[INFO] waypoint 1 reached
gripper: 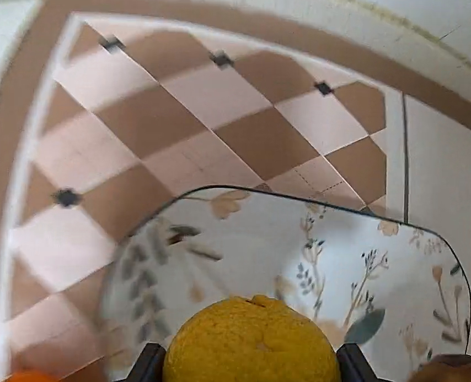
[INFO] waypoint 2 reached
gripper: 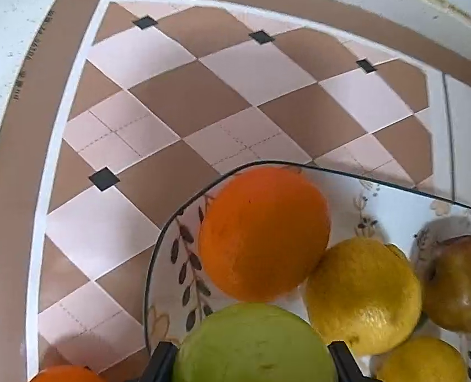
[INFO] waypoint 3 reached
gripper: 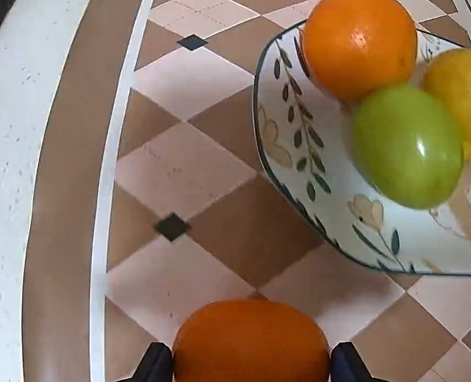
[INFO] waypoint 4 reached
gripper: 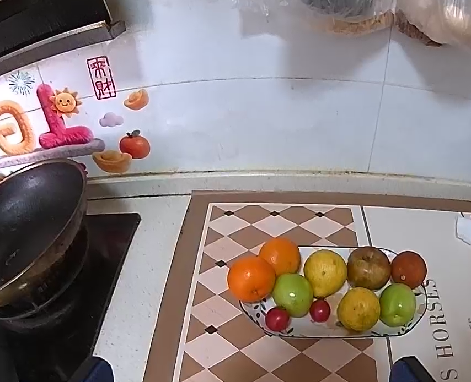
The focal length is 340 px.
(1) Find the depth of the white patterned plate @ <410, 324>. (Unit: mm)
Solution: The white patterned plate @ <410, 324> is at a depth of 389 mm.
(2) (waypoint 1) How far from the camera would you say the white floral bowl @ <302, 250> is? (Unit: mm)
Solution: The white floral bowl @ <302, 250> appears at a camera distance of 212 mm.
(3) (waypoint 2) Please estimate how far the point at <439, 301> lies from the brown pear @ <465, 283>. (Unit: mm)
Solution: The distance from the point at <439, 301> to the brown pear @ <465, 283> is 19 mm.
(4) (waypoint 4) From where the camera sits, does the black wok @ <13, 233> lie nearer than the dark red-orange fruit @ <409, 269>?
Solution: nope
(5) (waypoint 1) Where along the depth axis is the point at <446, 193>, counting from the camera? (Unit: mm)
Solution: The estimated depth of the point at <446, 193> from the camera is 265 mm.
